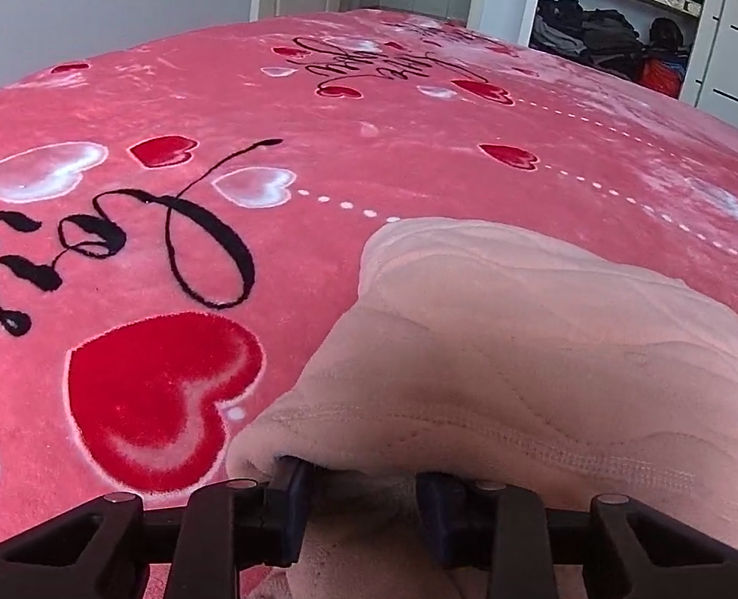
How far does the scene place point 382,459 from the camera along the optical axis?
117 millimetres

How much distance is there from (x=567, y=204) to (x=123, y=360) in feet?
1.029

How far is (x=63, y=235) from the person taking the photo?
0.852ft

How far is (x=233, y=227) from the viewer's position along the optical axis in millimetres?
287

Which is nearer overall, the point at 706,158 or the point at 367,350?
the point at 367,350

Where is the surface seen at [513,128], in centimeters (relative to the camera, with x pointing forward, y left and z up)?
(51.9, -14.1, 16.8)

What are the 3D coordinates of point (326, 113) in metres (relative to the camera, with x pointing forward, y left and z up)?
(0.460, 0.036, 0.159)

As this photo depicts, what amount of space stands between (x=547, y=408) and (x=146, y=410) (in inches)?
5.11

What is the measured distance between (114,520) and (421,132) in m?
0.421

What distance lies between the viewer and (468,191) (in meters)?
0.365

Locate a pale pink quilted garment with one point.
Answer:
(545, 339)

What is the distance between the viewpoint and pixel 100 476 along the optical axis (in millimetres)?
152

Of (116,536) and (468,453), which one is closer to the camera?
(116,536)

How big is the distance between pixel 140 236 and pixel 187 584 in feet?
0.760

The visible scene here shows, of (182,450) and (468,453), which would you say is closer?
(468,453)

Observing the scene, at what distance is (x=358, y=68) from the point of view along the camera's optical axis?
61.8 cm

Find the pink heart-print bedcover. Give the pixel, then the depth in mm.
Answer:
[169,189], 313 mm

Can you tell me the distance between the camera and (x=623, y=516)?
0.268ft

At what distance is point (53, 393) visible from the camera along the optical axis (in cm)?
17.6
